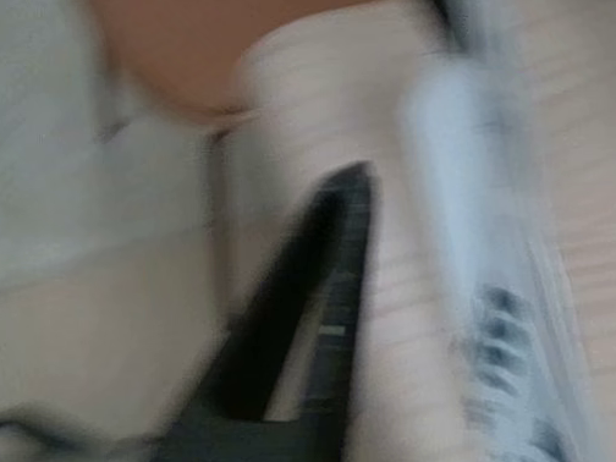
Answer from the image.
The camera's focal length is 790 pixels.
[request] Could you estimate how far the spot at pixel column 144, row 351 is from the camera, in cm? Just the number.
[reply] 115.5
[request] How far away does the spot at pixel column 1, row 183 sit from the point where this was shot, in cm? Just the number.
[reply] 130.6
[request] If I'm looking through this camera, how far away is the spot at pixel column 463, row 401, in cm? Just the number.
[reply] 33.3
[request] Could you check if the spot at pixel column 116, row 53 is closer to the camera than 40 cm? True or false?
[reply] False
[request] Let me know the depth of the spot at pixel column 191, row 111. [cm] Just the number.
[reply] 78.1
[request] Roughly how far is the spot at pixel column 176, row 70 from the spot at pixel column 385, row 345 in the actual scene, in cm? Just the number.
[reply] 51.9
